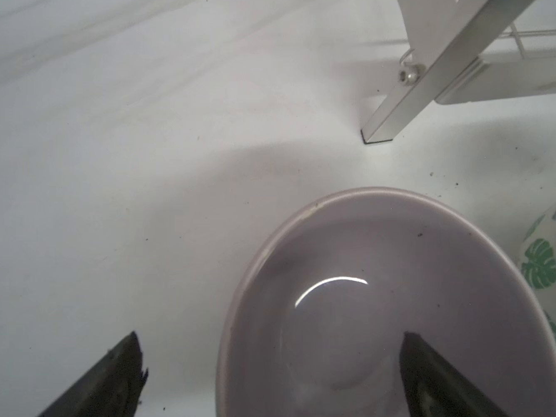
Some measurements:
**If the picture stays fixed, which way must the frame move to put the dish rack located at (494, 23) in the centre, right or left?**
Right

**Which half of the photo would you search to find the part of the blue-rimmed bowl located at (544, 246), right or left?**
Right

